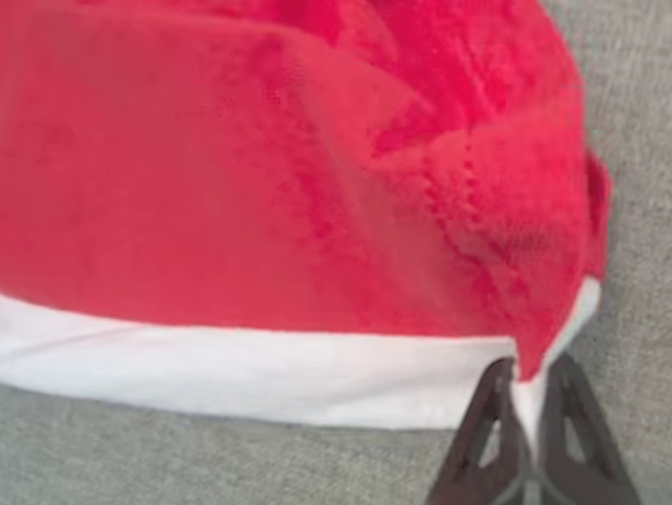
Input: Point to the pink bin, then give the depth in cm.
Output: can't see any pink bin
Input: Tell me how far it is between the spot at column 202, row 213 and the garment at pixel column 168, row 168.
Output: 0.9 cm
